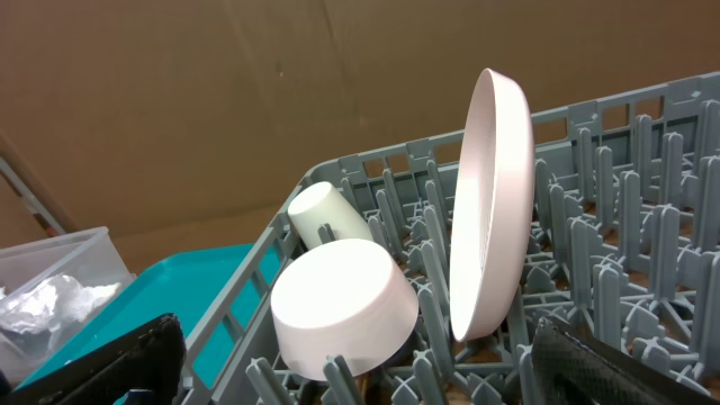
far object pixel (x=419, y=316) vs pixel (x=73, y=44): pixel (x=73, y=44)
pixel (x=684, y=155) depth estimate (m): 0.382
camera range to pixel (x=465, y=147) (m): 0.331
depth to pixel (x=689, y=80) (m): 0.369
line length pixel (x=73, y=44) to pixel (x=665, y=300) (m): 0.889
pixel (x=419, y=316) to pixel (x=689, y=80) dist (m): 0.369
